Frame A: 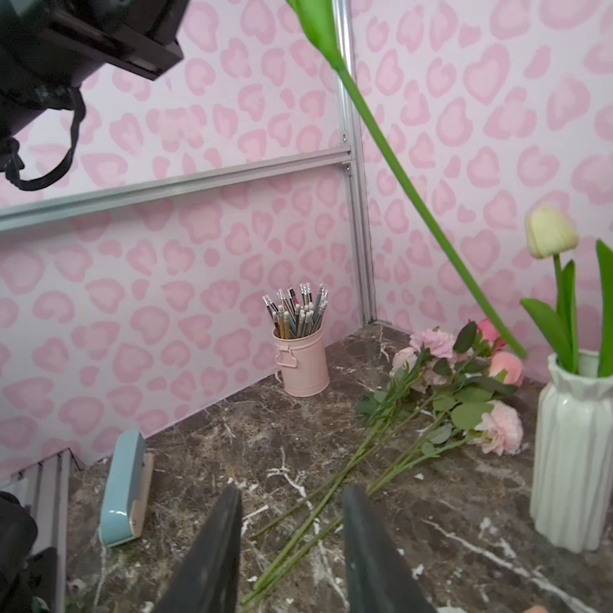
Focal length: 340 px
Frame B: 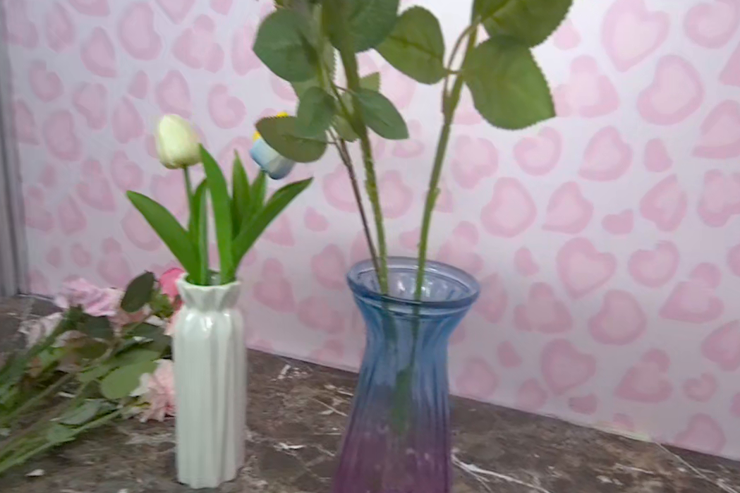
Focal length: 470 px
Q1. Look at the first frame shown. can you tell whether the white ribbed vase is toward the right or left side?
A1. right

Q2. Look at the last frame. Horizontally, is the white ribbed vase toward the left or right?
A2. left

